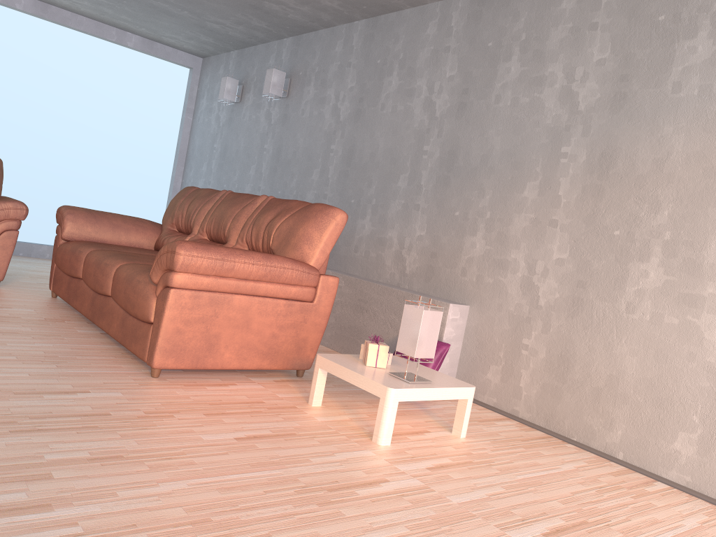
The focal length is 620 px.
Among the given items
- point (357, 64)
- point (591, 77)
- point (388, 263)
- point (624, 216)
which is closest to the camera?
point (624, 216)

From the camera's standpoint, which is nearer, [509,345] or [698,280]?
[698,280]

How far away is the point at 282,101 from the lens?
5584 millimetres

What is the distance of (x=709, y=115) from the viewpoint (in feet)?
9.07

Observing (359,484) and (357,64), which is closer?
(359,484)

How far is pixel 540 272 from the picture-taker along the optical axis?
11.0ft

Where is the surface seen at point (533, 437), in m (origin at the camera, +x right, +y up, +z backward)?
(0.87, -0.84, -3.07)

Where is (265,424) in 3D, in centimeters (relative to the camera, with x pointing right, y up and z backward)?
(-38, -63, -252)

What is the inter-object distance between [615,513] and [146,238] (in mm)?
3565

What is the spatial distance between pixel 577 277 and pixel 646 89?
3.16ft

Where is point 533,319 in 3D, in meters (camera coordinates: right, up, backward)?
(0.94, -0.28, -3.34)

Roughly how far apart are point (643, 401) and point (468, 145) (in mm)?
1799

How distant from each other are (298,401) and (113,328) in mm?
1102

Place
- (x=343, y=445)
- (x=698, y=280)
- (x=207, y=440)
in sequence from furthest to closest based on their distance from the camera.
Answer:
(x=698, y=280), (x=343, y=445), (x=207, y=440)

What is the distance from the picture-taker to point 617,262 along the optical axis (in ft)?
9.90

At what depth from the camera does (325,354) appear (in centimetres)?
294

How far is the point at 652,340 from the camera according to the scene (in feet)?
9.33

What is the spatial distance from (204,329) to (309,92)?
116 inches

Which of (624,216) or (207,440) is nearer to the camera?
(207,440)

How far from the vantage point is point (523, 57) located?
3.58m

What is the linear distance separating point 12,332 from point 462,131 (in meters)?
2.80

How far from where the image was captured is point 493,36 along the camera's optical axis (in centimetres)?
377

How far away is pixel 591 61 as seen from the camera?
325 centimetres
